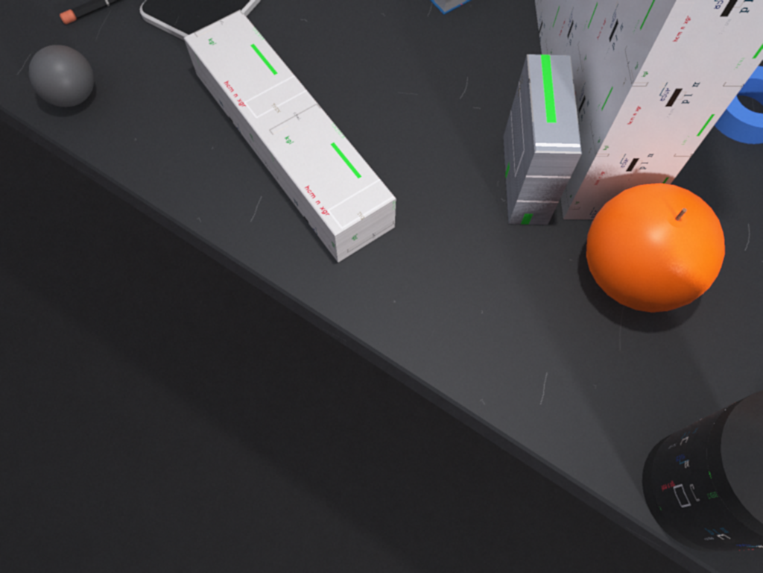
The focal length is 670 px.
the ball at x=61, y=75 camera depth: 18.4 in
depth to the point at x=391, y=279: 17.6 in
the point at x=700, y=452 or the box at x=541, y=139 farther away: The box at x=541, y=139
